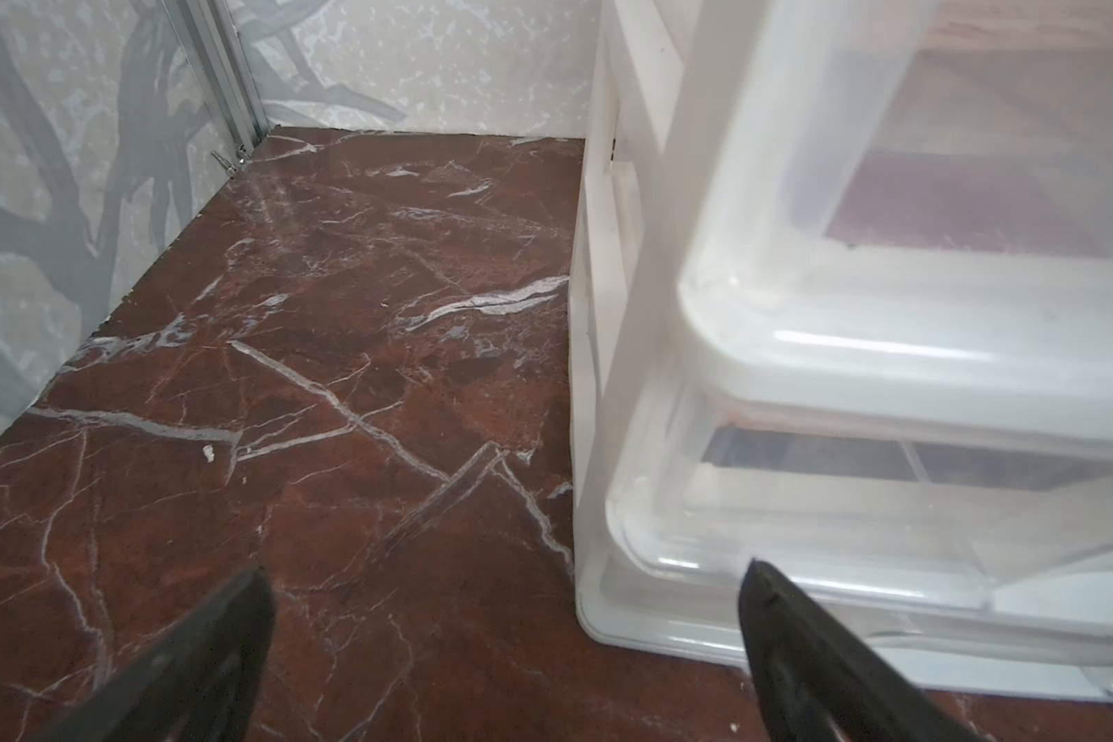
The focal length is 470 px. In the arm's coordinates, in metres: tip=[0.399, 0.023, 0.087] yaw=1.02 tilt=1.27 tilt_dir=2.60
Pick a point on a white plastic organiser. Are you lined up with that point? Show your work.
White plastic organiser: pixel (874, 263)
Going straight down, the gripper lands at: (507, 678)
Offset right in the image ≈ 0.052 m
Offset up in the image ≈ 0.018 m
Image right, in the arm's axes = (cos(yaw), sin(yaw)) = (cos(1.02), sin(1.02)) = (0.523, 0.852)
Image up, in the arm's axes = (-sin(yaw), cos(yaw)) = (-0.852, 0.523)
Move = offset right × image right + offset up × image up = 0.052 × (0.523, 0.852) + 0.018 × (-0.852, 0.523) = (0.012, 0.054) m
Target = tip + move = (0.399, 0.023) + (0.012, 0.054) = (0.411, 0.077) m
Length of the move = √(0.012² + 0.054²) = 0.055 m
Lined up (within 0.02 m)? 0.055 ≥ 0.02, so no
